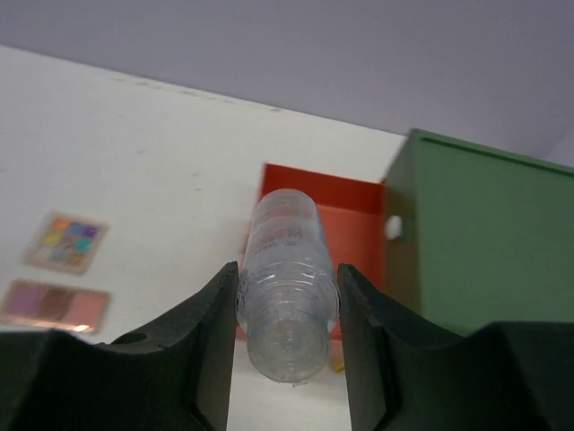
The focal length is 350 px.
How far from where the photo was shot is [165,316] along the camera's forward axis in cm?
9.2

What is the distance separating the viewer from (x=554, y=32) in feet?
1.543

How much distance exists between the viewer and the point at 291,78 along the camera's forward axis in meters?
0.579

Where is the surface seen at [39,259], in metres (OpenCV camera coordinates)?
(-0.300, 0.050, 0.416)

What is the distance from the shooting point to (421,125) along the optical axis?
2.042ft

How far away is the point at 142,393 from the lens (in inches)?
2.12

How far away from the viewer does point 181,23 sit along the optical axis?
1.716ft

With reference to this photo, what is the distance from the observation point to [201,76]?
0.596 m

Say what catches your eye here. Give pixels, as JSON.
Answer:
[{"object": "clear cylindrical plastic bottle", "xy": [289, 260]}]

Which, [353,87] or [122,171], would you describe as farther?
[353,87]

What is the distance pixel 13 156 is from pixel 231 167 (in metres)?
0.300

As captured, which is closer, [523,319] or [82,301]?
[523,319]

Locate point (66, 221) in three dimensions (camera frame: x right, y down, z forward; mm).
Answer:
(-287, 4, 446)

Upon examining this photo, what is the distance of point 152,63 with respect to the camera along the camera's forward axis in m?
0.585

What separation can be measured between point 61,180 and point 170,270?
206mm

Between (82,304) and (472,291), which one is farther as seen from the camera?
(82,304)

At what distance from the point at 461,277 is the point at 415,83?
0.404 metres
